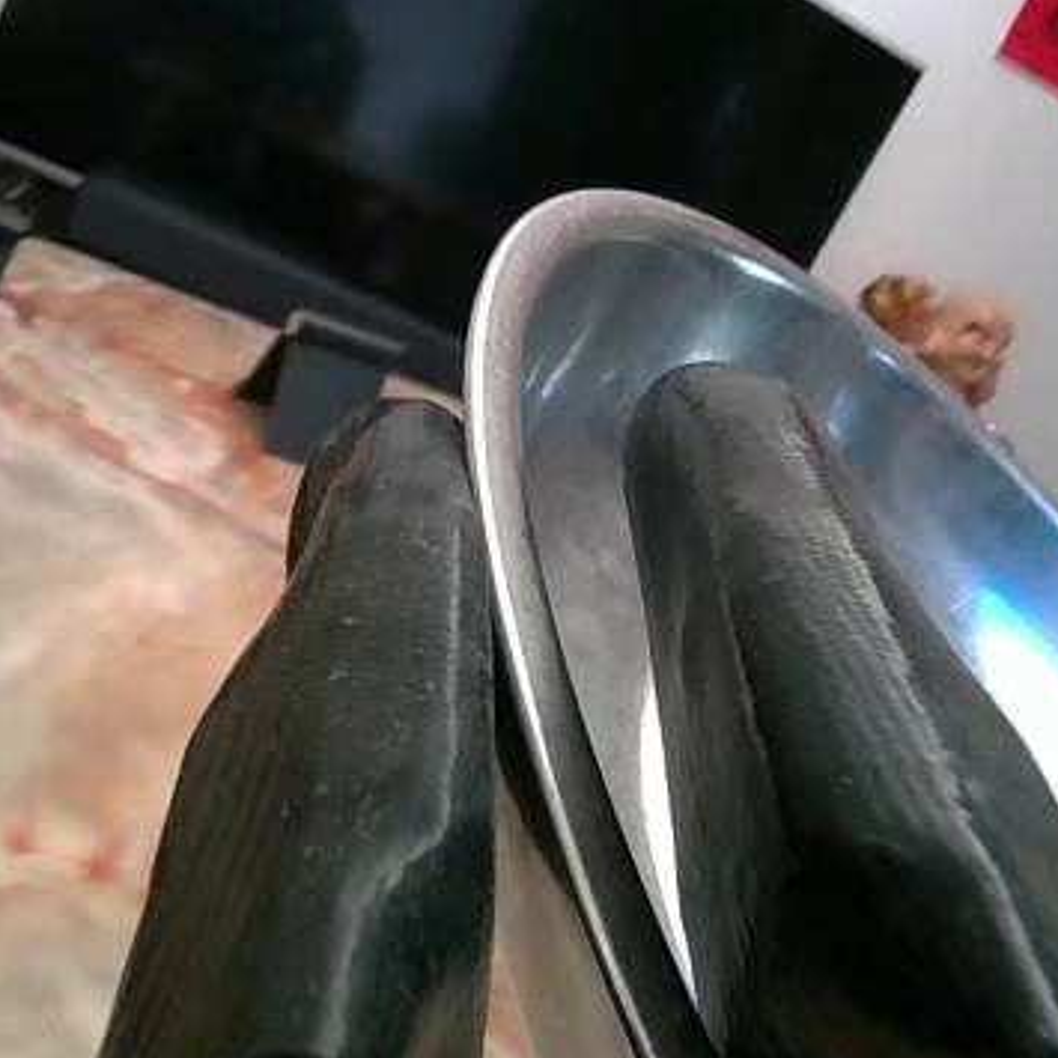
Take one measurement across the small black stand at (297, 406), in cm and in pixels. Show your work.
Real span ≈ 8.7 cm
Edges: (266, 449), (354, 328)
Span in the image = √((354 - 266)² + (449 - 328)²) = 150 px
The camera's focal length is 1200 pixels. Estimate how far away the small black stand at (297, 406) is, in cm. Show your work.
Distance from the camera = focal length · real span / span in the image = 1200 · 8.7 / 150 = 69.6 cm
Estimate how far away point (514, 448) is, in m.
0.097
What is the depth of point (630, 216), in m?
0.157
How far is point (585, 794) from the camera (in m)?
0.071
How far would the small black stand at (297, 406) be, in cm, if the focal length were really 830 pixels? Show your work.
Distance from the camera = focal length · real span / span in the image = 830 · 8.7 / 150 = 48.1 cm
